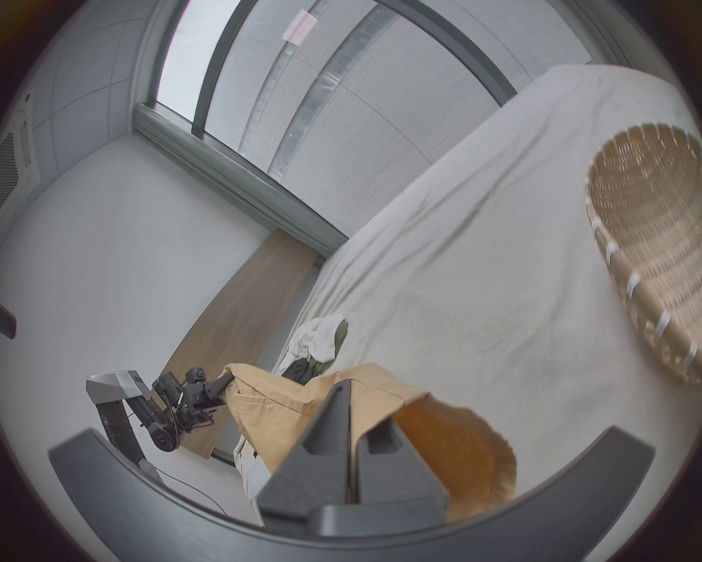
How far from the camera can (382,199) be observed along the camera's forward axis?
117.8cm

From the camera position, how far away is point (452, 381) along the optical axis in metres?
0.21

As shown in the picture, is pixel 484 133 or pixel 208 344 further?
pixel 208 344

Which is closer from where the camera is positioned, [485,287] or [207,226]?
[485,287]

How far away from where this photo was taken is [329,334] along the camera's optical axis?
557 mm

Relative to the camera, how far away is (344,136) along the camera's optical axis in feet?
3.18

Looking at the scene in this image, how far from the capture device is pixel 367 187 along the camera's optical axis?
3.781 feet

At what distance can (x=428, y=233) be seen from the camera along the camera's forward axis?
0.47 metres

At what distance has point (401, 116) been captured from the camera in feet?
2.66

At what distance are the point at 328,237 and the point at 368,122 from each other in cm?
81.5

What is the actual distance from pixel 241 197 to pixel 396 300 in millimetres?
1415

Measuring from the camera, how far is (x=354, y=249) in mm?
997

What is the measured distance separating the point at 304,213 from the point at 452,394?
1.35 m

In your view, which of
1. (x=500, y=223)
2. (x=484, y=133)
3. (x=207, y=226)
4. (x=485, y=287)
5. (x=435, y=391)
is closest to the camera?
(x=435, y=391)

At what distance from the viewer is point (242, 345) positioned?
91.7 cm

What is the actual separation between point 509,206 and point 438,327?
0.26 m

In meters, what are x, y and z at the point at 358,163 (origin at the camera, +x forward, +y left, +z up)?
(1.062, -0.048, 0.738)

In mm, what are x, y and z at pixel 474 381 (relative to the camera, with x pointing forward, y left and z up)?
(184, -147, -116)

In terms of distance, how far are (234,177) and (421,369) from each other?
5.077ft

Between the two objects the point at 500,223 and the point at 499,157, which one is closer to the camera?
the point at 500,223

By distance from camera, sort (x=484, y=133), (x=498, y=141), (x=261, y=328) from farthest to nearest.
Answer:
(x=261, y=328), (x=484, y=133), (x=498, y=141)

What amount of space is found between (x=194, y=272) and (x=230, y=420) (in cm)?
86.7

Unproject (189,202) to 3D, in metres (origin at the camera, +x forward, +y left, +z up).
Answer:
(1.094, 1.213, 0.600)
